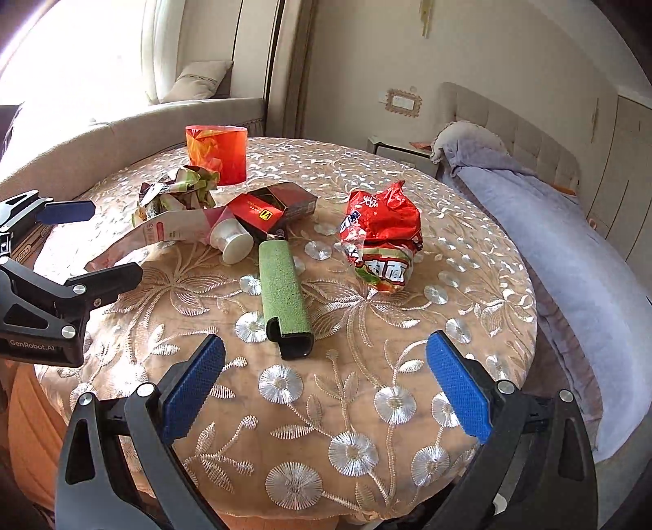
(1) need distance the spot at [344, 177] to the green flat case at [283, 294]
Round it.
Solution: about 0.32 m
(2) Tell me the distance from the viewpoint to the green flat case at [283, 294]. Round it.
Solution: about 0.15 m
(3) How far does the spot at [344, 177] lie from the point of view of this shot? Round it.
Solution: about 0.41 m
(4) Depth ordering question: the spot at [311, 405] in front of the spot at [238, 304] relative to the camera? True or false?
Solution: true
